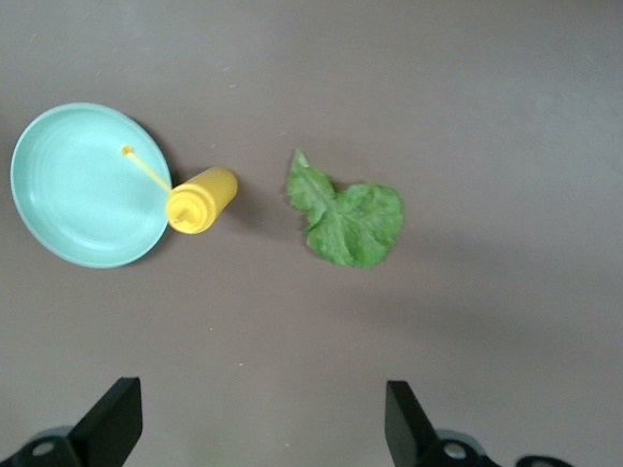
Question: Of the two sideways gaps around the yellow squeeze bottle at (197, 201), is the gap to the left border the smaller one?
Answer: yes

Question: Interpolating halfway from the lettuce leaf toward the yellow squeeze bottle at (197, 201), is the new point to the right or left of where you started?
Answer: left

